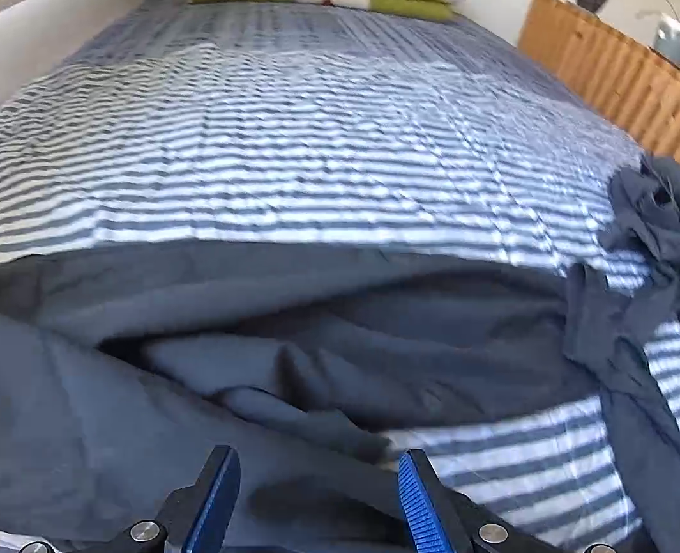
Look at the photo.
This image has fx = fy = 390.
### Figure out whether the spot at 493,325 or the spot at 320,496 is nearer the camera.
A) the spot at 493,325
B) the spot at 320,496
B

### how far away is the spot at 537,53 from the camera in this shot
A) 114.2 centimeters
B) 170.1 centimeters
A

### The spot at 376,43 nearer to the lens than the spot at 253,114?
A) No
B) Yes
A

### Can you tell if the spot at 254,362 is closer to the camera than the spot at 555,160?
A) No
B) Yes
B

